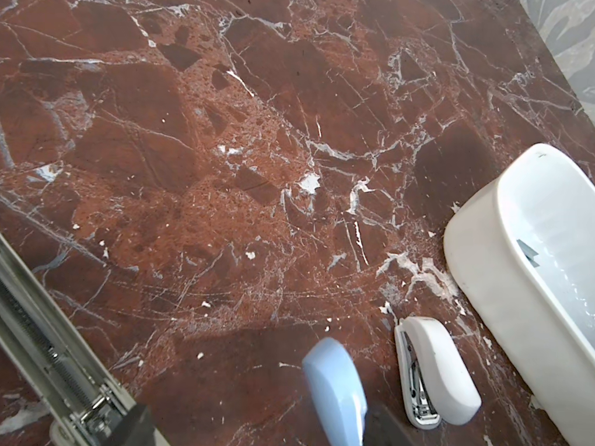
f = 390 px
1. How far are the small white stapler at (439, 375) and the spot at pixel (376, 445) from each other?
17.8 centimetres
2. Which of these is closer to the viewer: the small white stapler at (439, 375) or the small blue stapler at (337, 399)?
the small blue stapler
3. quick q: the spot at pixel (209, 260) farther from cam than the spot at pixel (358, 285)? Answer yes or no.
no
